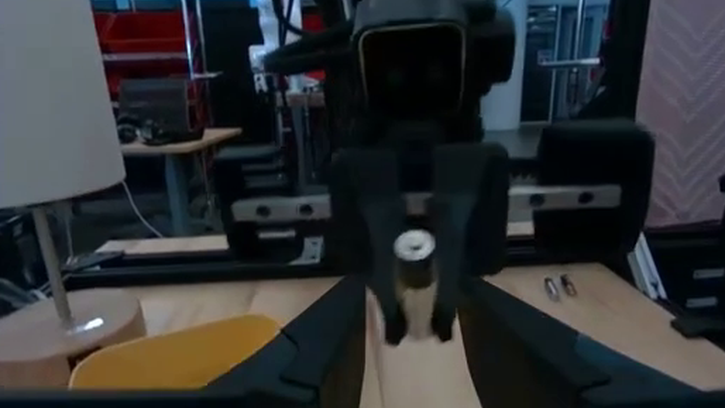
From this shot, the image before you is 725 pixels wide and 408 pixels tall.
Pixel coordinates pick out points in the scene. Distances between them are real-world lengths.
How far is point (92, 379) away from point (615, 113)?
615 mm

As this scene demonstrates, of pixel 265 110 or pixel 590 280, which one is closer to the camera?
pixel 590 280

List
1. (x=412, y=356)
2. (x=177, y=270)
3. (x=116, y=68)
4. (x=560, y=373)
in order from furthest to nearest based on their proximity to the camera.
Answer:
(x=116, y=68) → (x=177, y=270) → (x=412, y=356) → (x=560, y=373)

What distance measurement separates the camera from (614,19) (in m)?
0.539

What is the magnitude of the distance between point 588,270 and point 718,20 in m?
1.108

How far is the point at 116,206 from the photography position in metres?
3.307

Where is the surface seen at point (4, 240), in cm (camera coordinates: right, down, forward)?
(-152.3, 15.6, 194.4)

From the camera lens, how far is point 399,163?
19.7cm

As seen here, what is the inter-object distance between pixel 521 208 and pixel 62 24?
15.22 inches

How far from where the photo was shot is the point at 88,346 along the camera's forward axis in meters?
0.416

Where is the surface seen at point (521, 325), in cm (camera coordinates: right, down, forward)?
(2.7, 2.0, 7.6)

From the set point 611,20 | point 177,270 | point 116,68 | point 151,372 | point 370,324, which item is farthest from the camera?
point 116,68

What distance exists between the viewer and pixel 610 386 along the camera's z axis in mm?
56

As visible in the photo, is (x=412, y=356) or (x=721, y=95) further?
(x=721, y=95)

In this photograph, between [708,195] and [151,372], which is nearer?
[151,372]

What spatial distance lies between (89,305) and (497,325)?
0.520 metres

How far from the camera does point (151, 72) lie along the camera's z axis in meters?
3.316

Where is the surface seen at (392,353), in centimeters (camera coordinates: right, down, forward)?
(3.0, 14.6, 44.1)

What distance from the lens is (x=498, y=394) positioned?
8.1cm

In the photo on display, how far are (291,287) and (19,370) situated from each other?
0.932ft

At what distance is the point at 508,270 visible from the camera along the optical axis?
616 mm

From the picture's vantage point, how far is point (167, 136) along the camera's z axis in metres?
2.676

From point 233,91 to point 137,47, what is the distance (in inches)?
28.04
